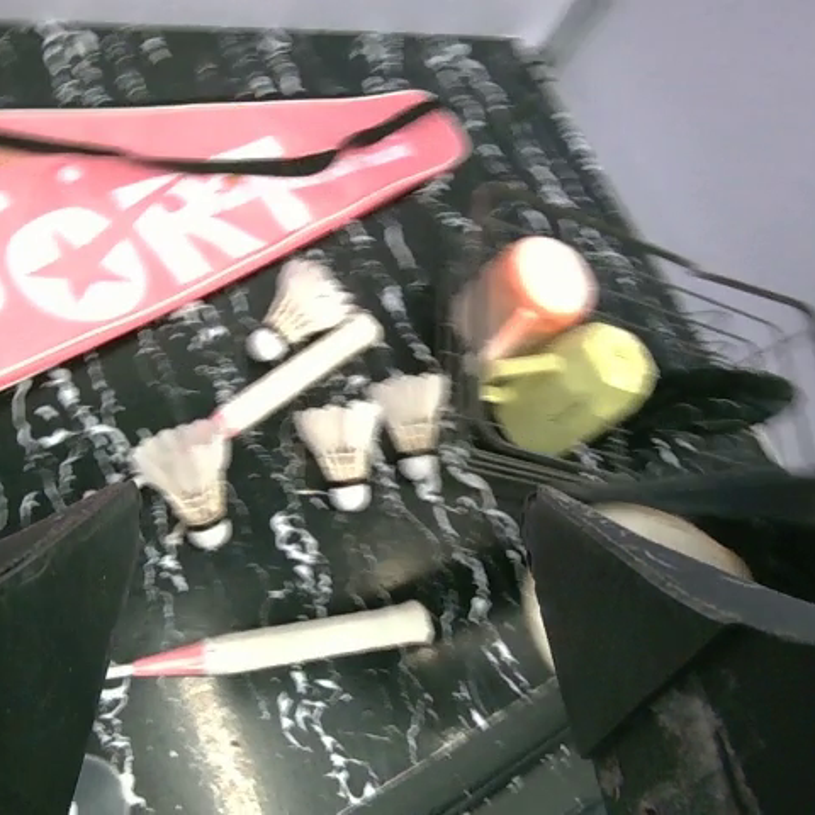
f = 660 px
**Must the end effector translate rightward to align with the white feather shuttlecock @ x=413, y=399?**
yep

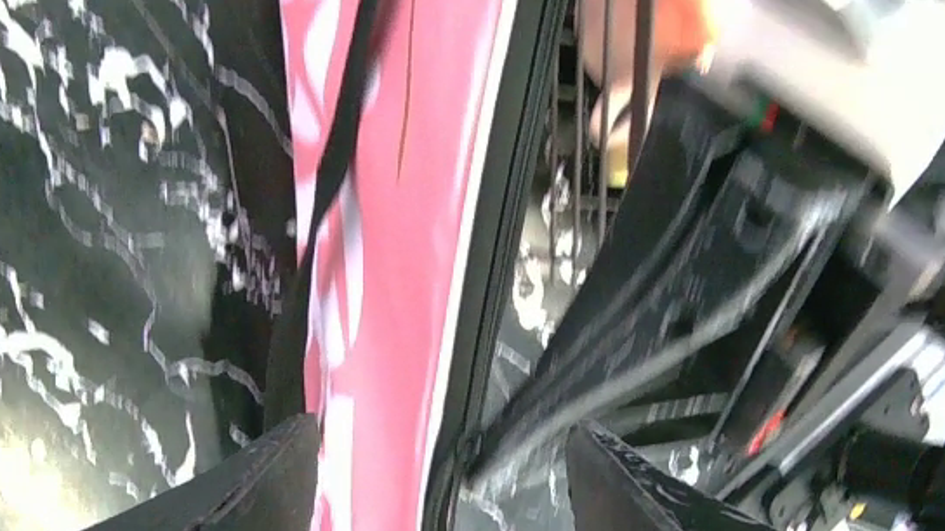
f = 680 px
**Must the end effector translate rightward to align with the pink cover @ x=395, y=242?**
nope

